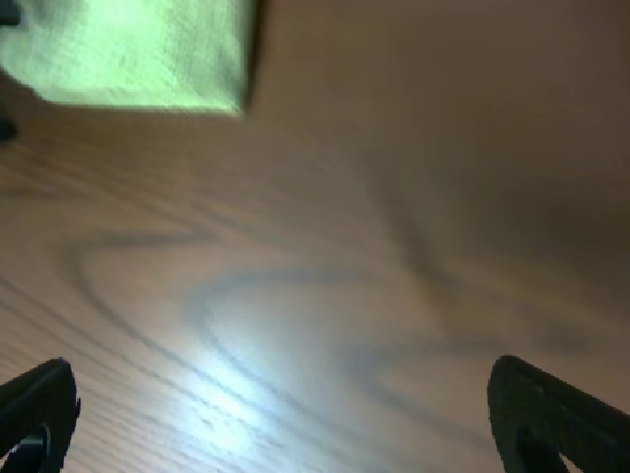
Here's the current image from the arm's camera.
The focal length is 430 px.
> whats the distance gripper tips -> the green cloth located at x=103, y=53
Around 21.8cm
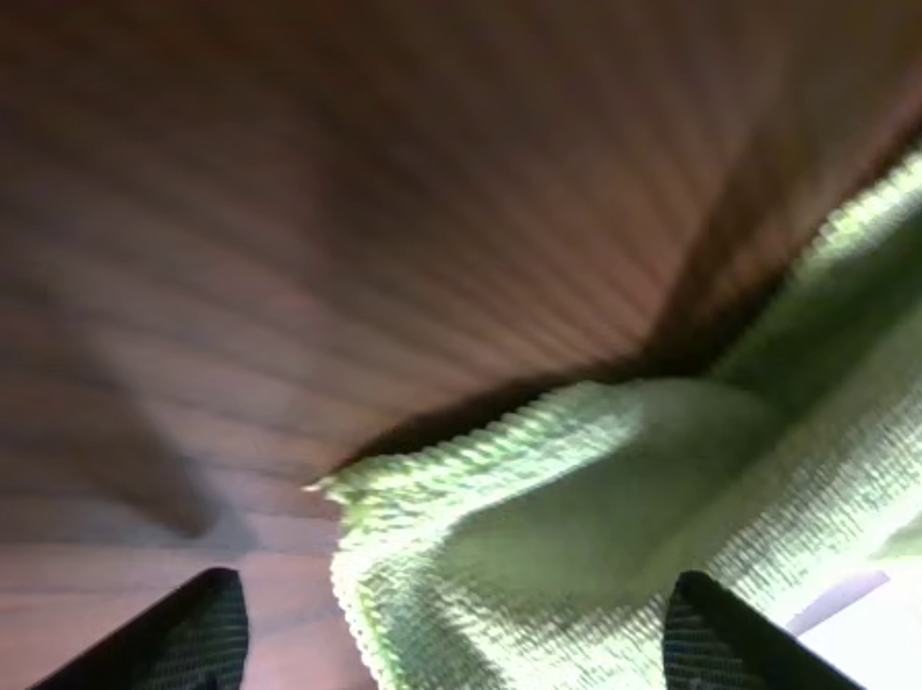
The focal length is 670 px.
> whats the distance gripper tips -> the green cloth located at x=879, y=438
Around 7.1cm
